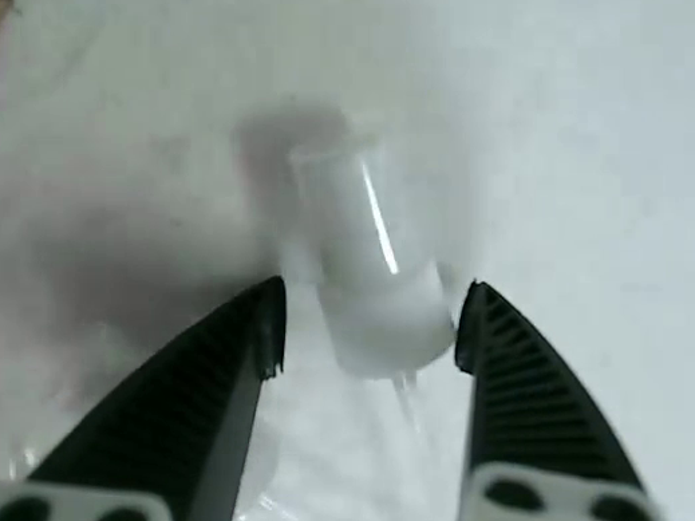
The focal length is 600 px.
Which sits further from the lens, the surface at 261,131 or the surface at 445,514? Tell me briefly.
It's the surface at 445,514.
is the surface at 380,81 more distant from the lens than the surface at 426,402
no
Next, the distance between the surface at 261,131 and the surface at 674,142. Tell me briefly.
10.8 centimetres
